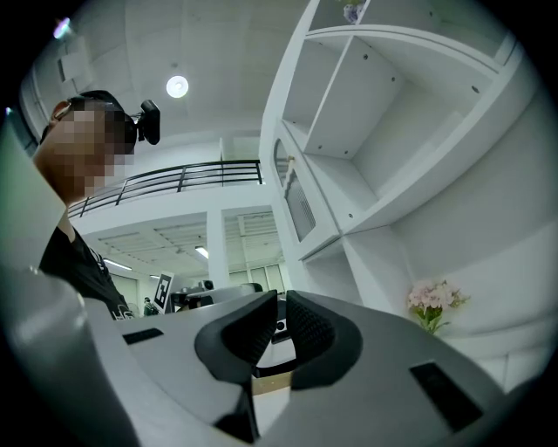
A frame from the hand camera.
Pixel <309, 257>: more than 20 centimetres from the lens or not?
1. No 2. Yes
2
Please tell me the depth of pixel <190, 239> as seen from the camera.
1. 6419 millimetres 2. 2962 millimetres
2
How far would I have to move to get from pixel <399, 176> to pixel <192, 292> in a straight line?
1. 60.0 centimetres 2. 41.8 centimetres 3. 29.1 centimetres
1
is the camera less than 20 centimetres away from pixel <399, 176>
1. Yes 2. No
2
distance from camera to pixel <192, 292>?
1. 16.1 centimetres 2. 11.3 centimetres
1
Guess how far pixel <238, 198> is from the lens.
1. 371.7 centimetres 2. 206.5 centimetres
2
